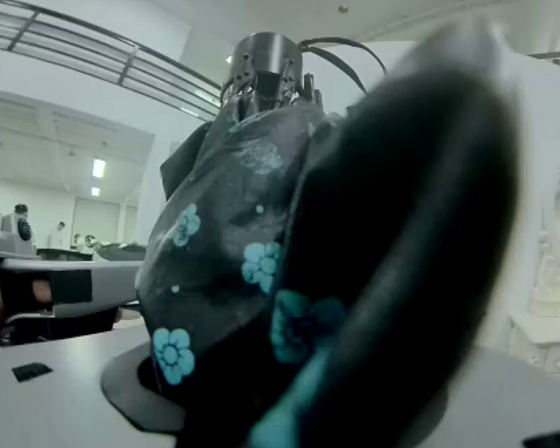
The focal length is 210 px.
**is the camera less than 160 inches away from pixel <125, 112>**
yes

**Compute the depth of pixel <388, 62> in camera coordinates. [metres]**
about 1.367 metres

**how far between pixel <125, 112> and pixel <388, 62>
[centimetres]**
about 290.3 centimetres

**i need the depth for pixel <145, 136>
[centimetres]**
about 222.6 centimetres

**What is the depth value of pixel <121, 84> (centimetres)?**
about 185.7 centimetres

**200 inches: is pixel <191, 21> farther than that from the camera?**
no

